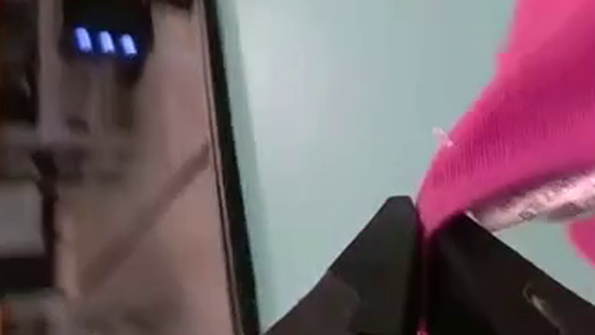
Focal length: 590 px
<question>Which one is closer up, the surface at (10, 92) or the small white tag at (575, 187)?</question>
<answer>The small white tag at (575, 187)</answer>
<question>What's the distance to the surface at (561, 180) from the camera position in cm? Roughly is fine.</question>
<answer>10 centimetres</answer>
<question>Estimate the distance from the camera to the surface at (502, 244). Answer in cm. Roughly is fine.</question>
<answer>8 centimetres</answer>
<question>Distance of the surface at (502, 244) relative to the surface at (561, 180) in cm? Roughly is fine.</question>
<answer>3 centimetres</answer>
<question>Distance from camera to the surface at (575, 299): does it exceed 20 centimetres?</question>
<answer>No</answer>
<question>Not the pixel distance, the real one: how far is the small white tag at (575, 187) from the surface at (10, 92) in cm? Roughly is fine.</question>
<answer>312 centimetres</answer>
<question>The surface at (145, 330) is how far from the surface at (469, 326) in cm? Roughly is fine.</question>
<answer>320 centimetres</answer>
